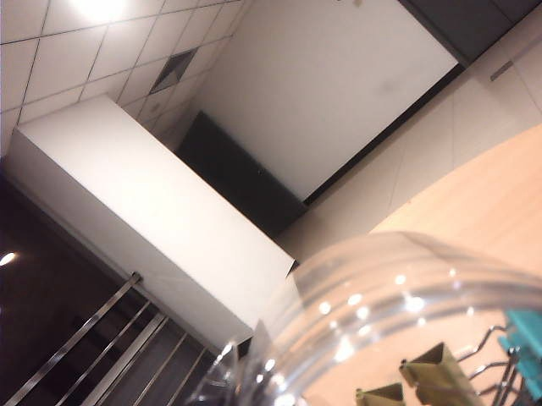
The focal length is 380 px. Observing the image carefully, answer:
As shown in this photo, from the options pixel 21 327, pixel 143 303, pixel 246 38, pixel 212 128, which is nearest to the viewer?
pixel 21 327

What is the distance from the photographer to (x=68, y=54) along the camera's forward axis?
2.32m

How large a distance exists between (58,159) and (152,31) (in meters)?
1.17

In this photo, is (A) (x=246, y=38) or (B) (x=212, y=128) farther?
(B) (x=212, y=128)

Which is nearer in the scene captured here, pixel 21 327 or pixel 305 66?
pixel 21 327

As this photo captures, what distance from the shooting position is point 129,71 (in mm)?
3065

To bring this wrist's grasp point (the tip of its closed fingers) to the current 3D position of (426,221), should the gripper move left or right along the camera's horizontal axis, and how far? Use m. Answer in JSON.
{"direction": "right", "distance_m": 0.215}

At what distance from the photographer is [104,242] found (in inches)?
122.91

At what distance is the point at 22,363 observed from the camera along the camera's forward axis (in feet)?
9.09

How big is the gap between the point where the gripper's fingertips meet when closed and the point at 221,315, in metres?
3.21

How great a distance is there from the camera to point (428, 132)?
3858 millimetres

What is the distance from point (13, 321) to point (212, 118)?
3.07 metres

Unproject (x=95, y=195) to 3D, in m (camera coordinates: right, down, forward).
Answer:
(-1.354, -0.061, 2.860)

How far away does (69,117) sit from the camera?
298.9 cm

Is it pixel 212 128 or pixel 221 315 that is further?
pixel 212 128

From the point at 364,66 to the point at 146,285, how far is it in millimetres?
3186

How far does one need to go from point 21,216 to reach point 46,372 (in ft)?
4.16

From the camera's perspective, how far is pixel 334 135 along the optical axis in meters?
4.77

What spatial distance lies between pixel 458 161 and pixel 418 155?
812mm

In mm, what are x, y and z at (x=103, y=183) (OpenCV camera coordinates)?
(-1319, -152, 2920)

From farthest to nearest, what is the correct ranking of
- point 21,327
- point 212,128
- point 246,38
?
point 212,128
point 246,38
point 21,327

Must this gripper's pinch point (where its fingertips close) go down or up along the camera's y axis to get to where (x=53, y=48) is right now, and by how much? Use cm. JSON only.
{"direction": "up", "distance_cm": 92.0}

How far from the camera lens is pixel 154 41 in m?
3.02

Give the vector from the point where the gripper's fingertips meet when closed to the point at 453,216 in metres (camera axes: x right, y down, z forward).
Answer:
(0.230, -0.022, 0.390)

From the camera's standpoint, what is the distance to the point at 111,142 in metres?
3.13

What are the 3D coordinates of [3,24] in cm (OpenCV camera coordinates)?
(-127.4, -83.8, 177.2)

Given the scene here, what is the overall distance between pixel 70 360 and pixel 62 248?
0.93 m
